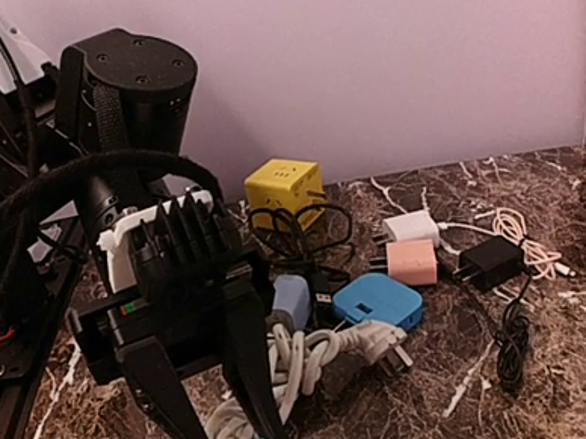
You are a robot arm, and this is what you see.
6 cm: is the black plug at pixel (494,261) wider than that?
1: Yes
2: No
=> 2
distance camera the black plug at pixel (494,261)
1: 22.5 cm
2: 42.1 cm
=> 2
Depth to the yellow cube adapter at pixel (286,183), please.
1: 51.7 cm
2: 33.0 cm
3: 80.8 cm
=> 1
